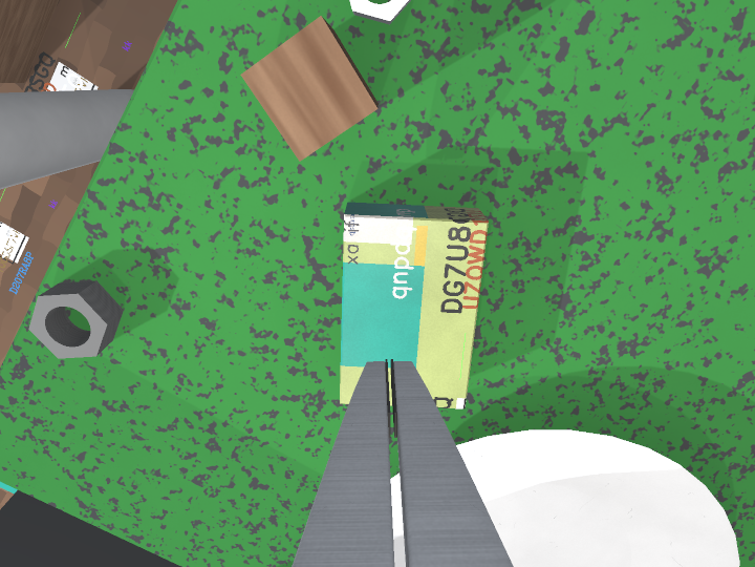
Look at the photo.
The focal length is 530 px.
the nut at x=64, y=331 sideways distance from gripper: left 15.4 cm
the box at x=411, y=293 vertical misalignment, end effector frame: up 0.5 cm
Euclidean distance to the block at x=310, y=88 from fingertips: 9.8 cm
